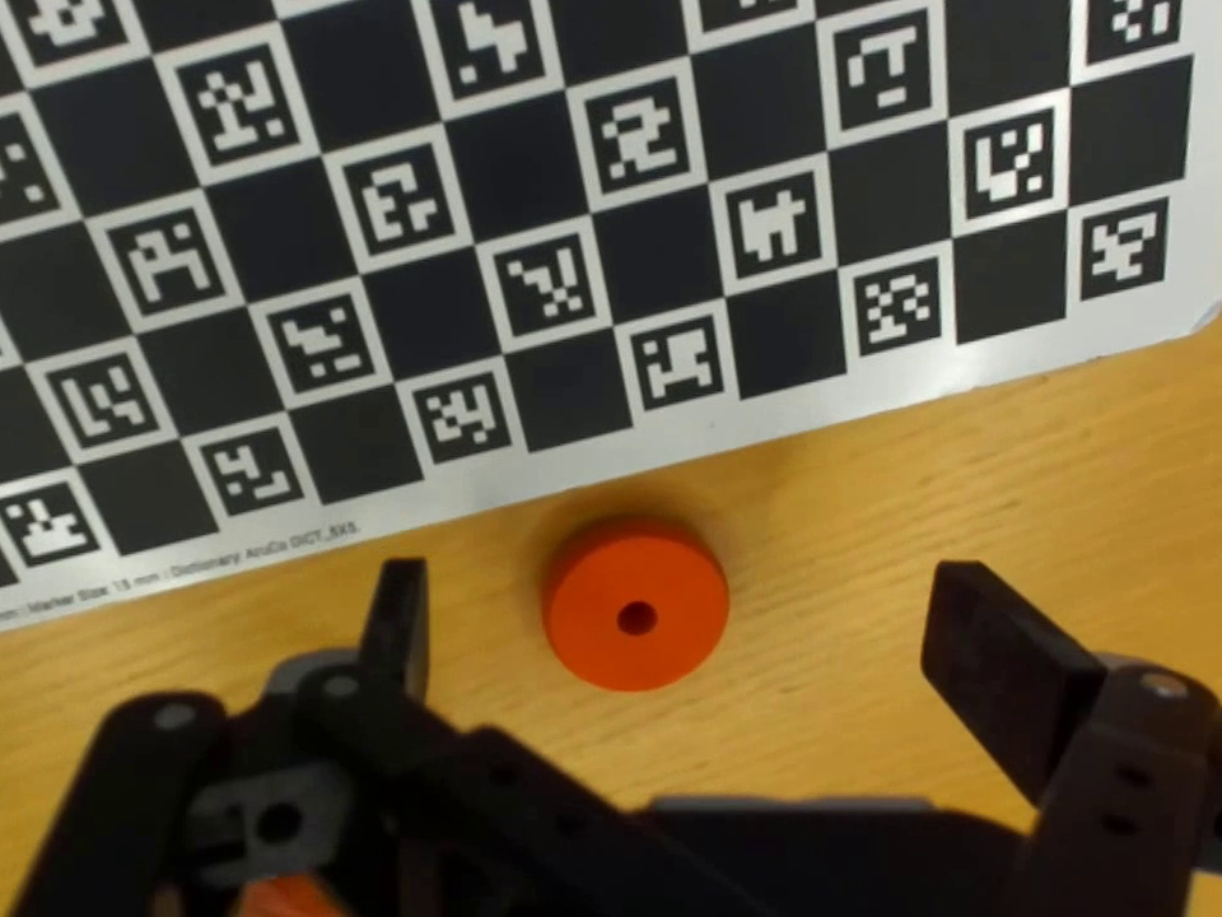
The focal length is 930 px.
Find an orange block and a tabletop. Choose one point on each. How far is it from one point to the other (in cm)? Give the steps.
Orange block: at (637, 578), depth ≈ 18.2 cm
Tabletop: at (1151, 510), depth ≈ 19.3 cm
Difference across the image ≈ 10.9 cm
Depth difference = 19.3 - 18.2 = 1.1 cm
Straight-line distance = √(difference across the image² + depth difference²) = √(10.9² + 1.1²) = 11.0 cm
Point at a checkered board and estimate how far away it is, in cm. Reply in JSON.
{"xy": [432, 312], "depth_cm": 16.1}
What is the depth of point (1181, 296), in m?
0.168
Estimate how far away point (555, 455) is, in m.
0.174
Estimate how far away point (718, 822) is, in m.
0.094
